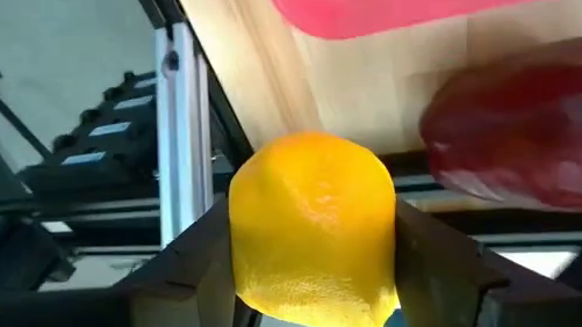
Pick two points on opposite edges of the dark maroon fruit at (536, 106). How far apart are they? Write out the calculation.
Real span ≈ 6.7 cm
Edges: (536, 46), (536, 206)
Apparent span = 206 - 46 = 160 px
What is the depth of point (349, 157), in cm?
9.0
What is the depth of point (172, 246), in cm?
7.6
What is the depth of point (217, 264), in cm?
6.9
